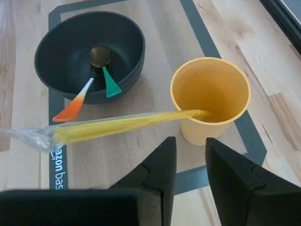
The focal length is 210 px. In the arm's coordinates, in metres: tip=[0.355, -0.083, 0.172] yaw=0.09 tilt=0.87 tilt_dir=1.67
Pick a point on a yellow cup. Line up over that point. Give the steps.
Yellow cup: at (210, 95)
Spot straight below the gripper: (182, 195)
Error right in the picture ~ 0.037 m
Error up in the picture ~ 0.115 m
Picture right, in the arm's axes = (cos(yaw), sin(yaw)) = (cos(0.09), sin(0.09)) = (0.996, 0.090)
Picture up, in the arm's axes = (-sin(yaw), cos(yaw)) = (-0.090, 0.996)
Move = error right * picture right + error up * picture up = 0.037 * (0.996, 0.090) + 0.115 * (-0.090, 0.996) = (0.027, 0.118) m
Target = tip + move = (0.355, -0.083) + (0.027, 0.118) = (0.382, 0.035) m
Length of the move = sqrt(0.027**2 + 0.118**2) = 0.121 m
Lined up already (within 0.02 m)? 0.121 >= 0.02, so no
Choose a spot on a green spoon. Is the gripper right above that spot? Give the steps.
Green spoon: at (111, 87)
Spot straight below the gripper: (182, 195)
Error right in the picture ~ -0.081 m
Error up in the picture ~ 0.105 m
Picture right, in the arm's axes = (cos(yaw), sin(yaw)) = (cos(0.09), sin(0.09)) = (0.996, 0.090)
Picture up, in the arm's axes = (-sin(yaw), cos(yaw)) = (-0.090, 0.996)
Move = error right * picture right + error up * picture up = -0.081 * (0.996, 0.090) + 0.105 * (-0.090, 0.996) = (-0.090, 0.097) m
Target = tip + move = (0.355, -0.083) + (-0.090, 0.097) = (0.265, 0.014) m
Length of the move = sqrt((-0.090)**2 + 0.097**2) = 0.132 m
Lined up (within 0.02 m)? 0.132 >= 0.02, so no
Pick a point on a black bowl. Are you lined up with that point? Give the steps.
Black bowl: at (89, 56)
Spot straight below the gripper: (182, 195)
Error right in the picture ~ -0.144 m
Error up in the picture ~ 0.201 m
Picture right, in the arm's axes = (cos(yaw), sin(yaw)) = (cos(0.09), sin(0.09)) = (0.996, 0.090)
Picture up, in the arm's axes = (-sin(yaw), cos(yaw)) = (-0.090, 0.996)
Move = error right * picture right + error up * picture up = -0.144 * (0.996, 0.090) + 0.201 * (-0.090, 0.996) = (-0.162, 0.187) m
Target = tip + move = (0.355, -0.083) + (-0.162, 0.187) = (0.193, 0.104) m
Length of the move = sqrt((-0.162)**2 + 0.187**2) = 0.247 m
Lined up (within 0.02 m)? 0.247 >= 0.02, so no
